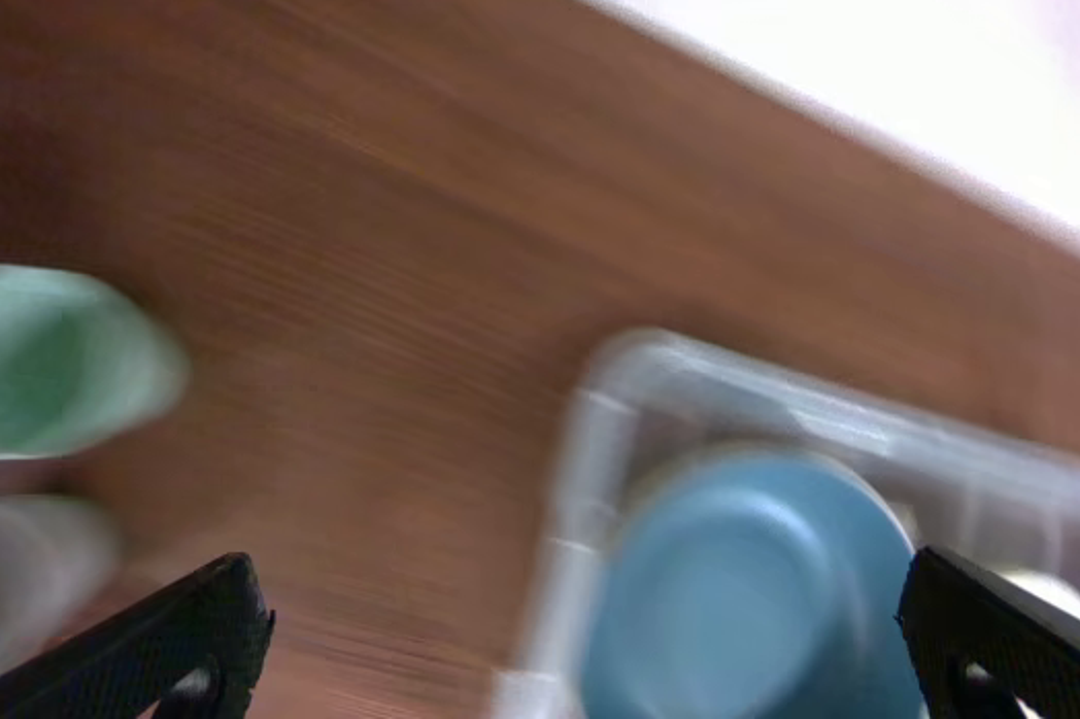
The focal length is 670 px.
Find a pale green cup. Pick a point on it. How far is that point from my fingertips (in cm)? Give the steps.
Where the fingertips would meet: pixel (585, 586), depth: about 9.5 cm
Pale green cup: pixel (56, 365), depth: about 32.3 cm
Ahead = object depth - fingertip depth = 32.3 - 9.5 = 22.8 cm
Right of the fingertips: about -26.0 cm
Down from the fingertips: about -2.6 cm
Straight-line distance = sqrt(ahead^2 + right^2 + down^2) = sqrt(22.8^2 + (-26.0)^2 + (-2.6)^2) = 34.7 cm
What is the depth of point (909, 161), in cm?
46.4
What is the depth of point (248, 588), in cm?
9.1
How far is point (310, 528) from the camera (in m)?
0.36
